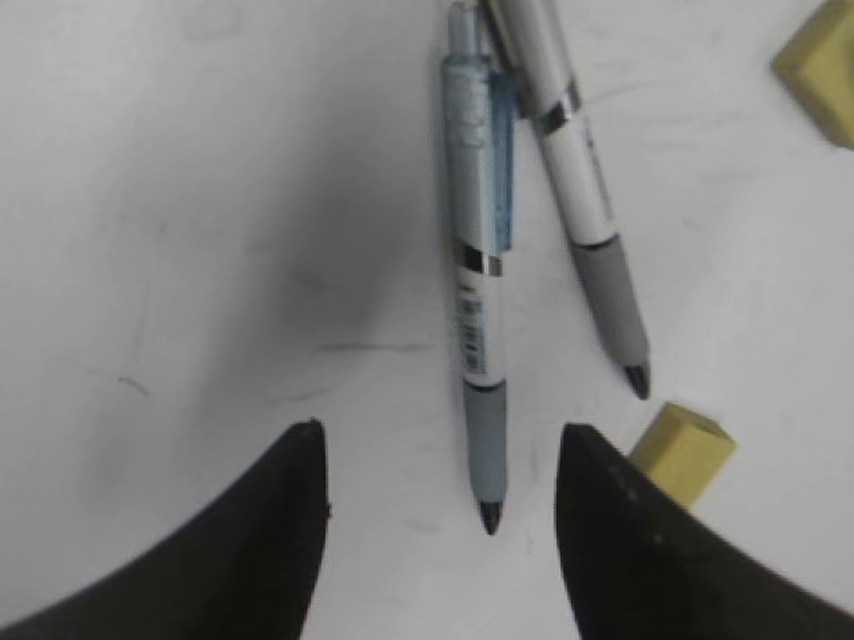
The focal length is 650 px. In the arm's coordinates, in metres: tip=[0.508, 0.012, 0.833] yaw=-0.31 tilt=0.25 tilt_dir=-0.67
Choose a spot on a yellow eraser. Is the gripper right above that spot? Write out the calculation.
Yellow eraser: at (683, 450)
Spot straight below the gripper: (379, 302)
Gap right in the picture ≈ 0.092 m
Gap up in the picture ≈ -0.051 m
Picture right, in the arm's axes = (cos(yaw), sin(yaw)) = (cos(-0.31), sin(-0.31)) = (0.952, -0.305)
Picture up, in the arm's axes = (-sin(yaw), cos(yaw)) = (0.305, 0.952)
Move = gap right · picture right + gap up · picture up = 0.092 · (0.952, -0.305) + (-0.051) · (0.305, 0.952) = (0.072, -0.077) m
Goal = tip + move = (0.508, 0.012) + (0.072, -0.077) = (0.580, -0.065) m
Distance to move = √(0.072² + (-0.077)²) = 0.105 m
Lined up (within 0.02 m)? 0.105 ≥ 0.02, so no
